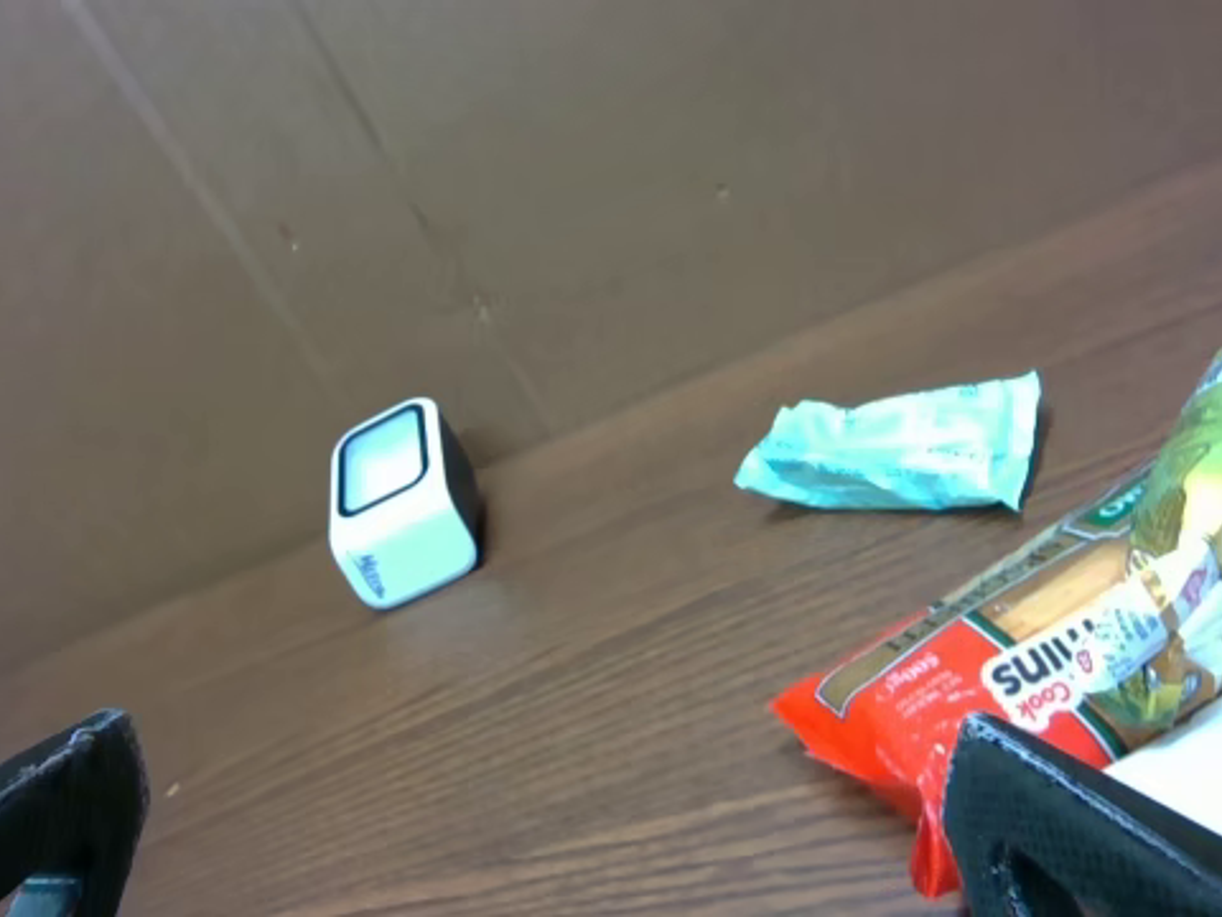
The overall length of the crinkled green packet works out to 4.9 in.
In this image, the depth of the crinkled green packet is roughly 15.0 in.
